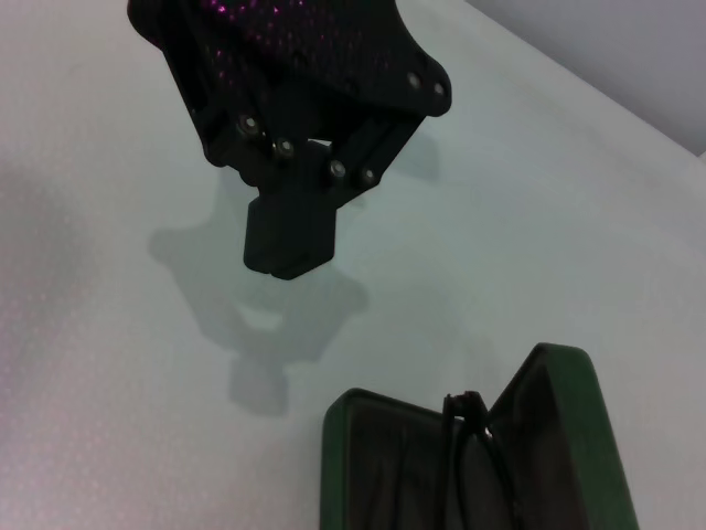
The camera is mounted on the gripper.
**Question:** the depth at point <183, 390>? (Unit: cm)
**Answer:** approx. 24.8 cm

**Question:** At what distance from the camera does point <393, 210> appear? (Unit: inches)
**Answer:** approx. 15.0 in

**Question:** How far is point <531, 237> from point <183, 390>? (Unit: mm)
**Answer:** approx. 275 mm

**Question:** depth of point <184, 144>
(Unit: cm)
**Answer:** approx. 32.1 cm

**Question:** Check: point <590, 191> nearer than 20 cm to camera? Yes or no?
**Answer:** no

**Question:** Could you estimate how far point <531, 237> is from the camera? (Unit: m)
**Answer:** approx. 0.447 m

